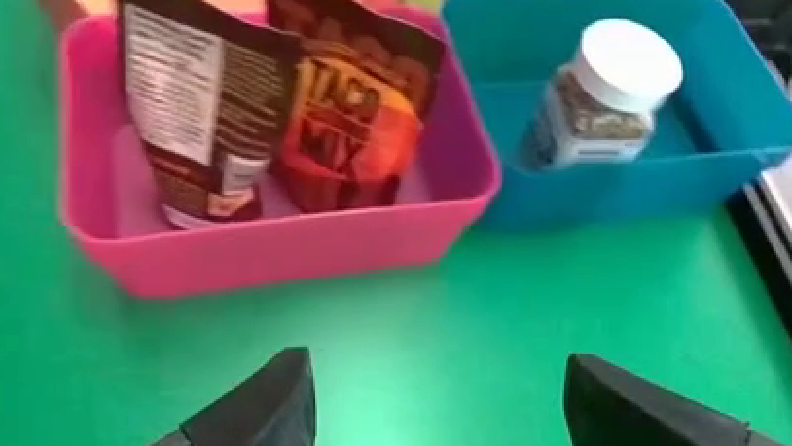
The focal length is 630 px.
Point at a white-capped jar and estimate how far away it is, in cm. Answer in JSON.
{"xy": [608, 90], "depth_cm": 27.0}
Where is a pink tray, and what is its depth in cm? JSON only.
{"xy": [168, 263], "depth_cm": 26.8}
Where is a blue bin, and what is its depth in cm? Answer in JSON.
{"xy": [730, 131], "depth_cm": 38.2}
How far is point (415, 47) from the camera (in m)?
0.243
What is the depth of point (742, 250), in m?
0.376
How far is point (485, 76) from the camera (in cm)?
39.5
